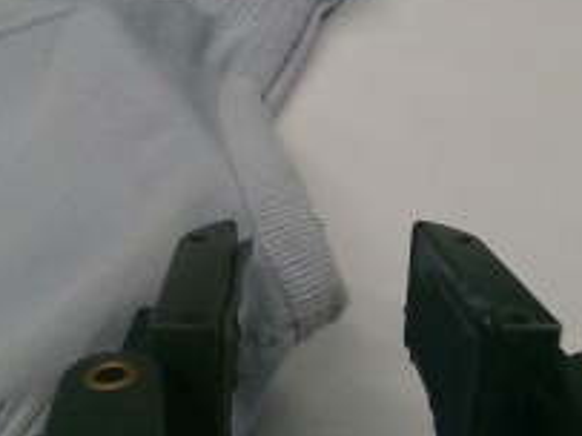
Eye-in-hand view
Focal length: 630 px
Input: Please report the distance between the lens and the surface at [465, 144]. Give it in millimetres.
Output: 201 mm.
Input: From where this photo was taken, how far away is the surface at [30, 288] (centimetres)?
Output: 14.6 cm.
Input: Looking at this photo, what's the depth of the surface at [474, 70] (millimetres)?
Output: 227 mm.
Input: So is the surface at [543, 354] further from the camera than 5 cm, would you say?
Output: Yes.
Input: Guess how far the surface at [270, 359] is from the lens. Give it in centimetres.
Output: 13.0 cm.
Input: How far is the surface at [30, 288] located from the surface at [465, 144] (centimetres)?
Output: 13.6 cm.
